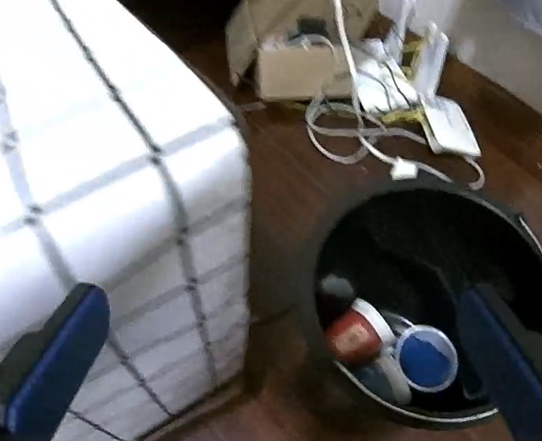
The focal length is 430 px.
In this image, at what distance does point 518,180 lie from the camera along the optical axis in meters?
0.731

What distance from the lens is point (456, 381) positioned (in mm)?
467

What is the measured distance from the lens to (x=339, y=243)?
1.345 feet

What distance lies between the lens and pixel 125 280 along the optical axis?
6.16 inches

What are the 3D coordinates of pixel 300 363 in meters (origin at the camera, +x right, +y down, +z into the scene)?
(0.037, 0.183, 0.531)

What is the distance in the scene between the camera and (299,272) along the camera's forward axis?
1.117 ft

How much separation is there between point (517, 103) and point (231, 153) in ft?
2.730

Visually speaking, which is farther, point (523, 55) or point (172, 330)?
point (523, 55)

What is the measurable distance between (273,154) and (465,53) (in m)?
0.487

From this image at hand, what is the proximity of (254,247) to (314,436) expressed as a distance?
0.284 meters

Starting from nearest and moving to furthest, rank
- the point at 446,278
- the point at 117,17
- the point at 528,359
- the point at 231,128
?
the point at 528,359 < the point at 231,128 < the point at 117,17 < the point at 446,278

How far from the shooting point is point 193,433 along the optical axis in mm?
470

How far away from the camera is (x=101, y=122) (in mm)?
147

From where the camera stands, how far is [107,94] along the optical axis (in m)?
0.157

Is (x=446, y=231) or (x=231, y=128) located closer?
(x=231, y=128)

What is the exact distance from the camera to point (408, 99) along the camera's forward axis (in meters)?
0.797

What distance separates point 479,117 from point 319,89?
1.179ft

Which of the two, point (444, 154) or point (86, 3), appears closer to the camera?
point (86, 3)

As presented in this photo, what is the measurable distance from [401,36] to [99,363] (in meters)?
0.924

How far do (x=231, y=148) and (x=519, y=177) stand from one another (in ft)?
2.520

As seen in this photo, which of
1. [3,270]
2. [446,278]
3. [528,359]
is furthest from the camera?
[446,278]

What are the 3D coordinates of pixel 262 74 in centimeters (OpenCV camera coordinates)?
(-1.6, -27.2, 77.3)

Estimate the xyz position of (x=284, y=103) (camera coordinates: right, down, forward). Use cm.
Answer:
(2.6, -23.2, 83.4)
